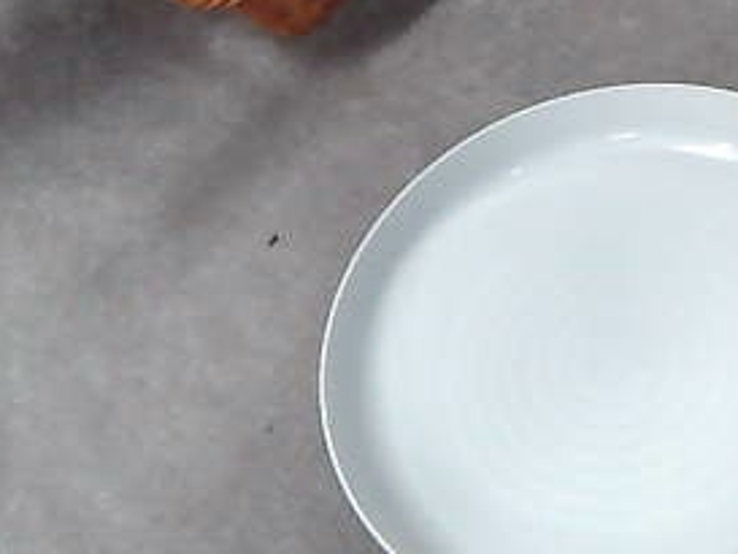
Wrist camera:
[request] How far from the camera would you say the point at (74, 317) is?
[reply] roughly 18.6 inches
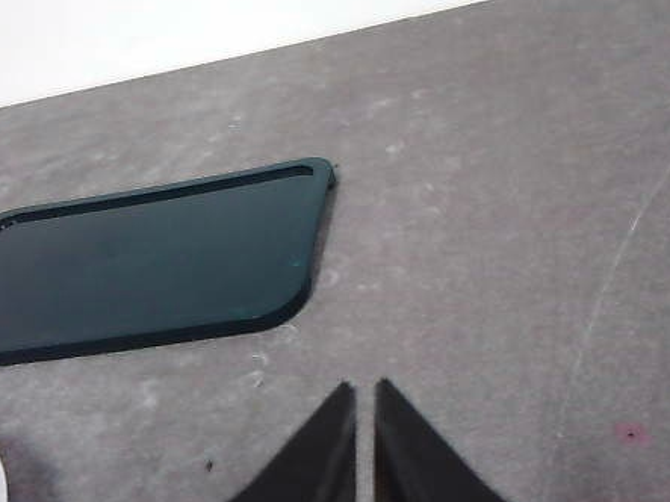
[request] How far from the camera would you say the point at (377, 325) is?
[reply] roughly 12.4 inches
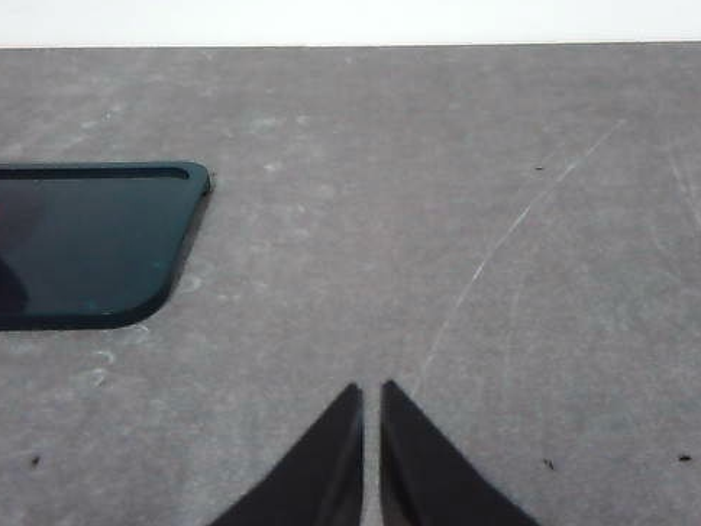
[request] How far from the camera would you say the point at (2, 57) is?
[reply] roughly 25.9 inches
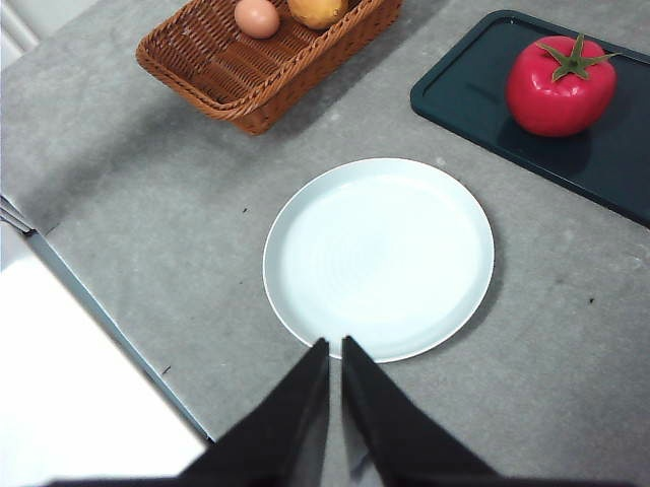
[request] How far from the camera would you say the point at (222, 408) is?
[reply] roughly 13.7 inches
